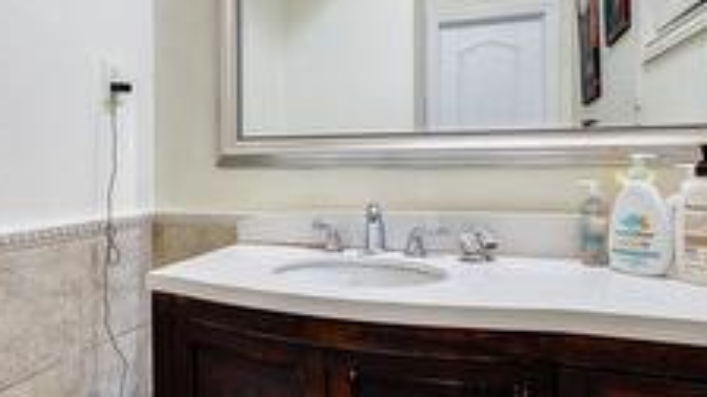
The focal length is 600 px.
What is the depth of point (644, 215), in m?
1.11
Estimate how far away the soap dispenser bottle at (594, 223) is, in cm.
122.5
